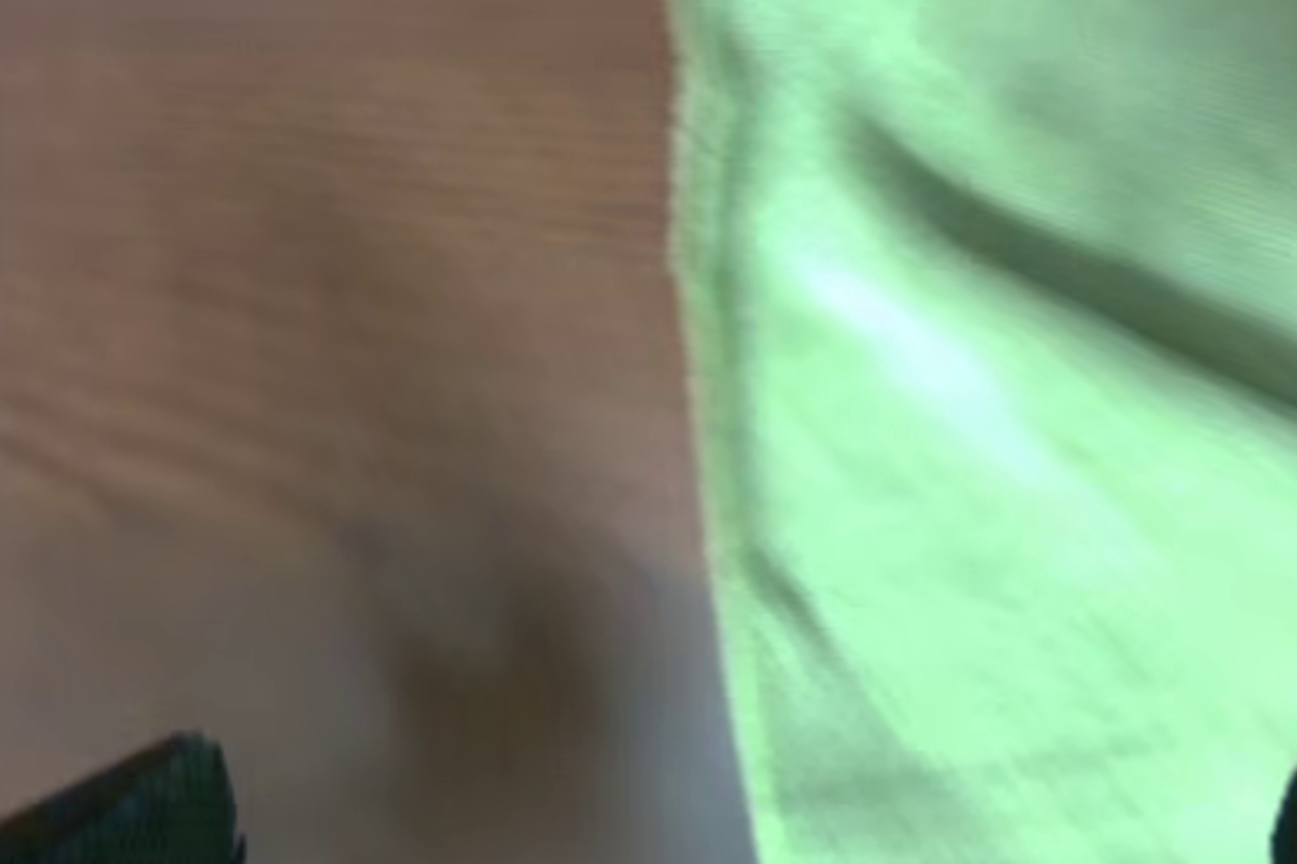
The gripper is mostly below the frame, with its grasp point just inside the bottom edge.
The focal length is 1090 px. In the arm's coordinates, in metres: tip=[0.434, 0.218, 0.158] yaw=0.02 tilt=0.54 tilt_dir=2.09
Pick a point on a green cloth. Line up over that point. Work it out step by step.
Green cloth: at (1248, 241)
Where the gripper would land: (948, 611)
Error right in the picture ≈ 0.067 m
Error up in the picture ≈ 0.084 m
Picture right, in the arm's axes = (cos(yaw), sin(yaw)) = (cos(0.02), sin(0.02)) = (1.000, 0.020)
Picture up, in the arm's axes = (-sin(yaw), cos(yaw)) = (-0.020, 1.000)
Move = error right * picture right + error up * picture up = 0.067 * (1.000, 0.020) + 0.084 * (-0.020, 1.000) = (0.065, 0.085) m
New position = tip + move = (0.434, 0.218) + (0.065, 0.085) = (0.499, 0.303) m
Length of the move = sqrt(0.065^2 + 0.085^2) = 0.107 m
Lined up to begin with (within 0.02 m)? 0.107 >= 0.02, so no
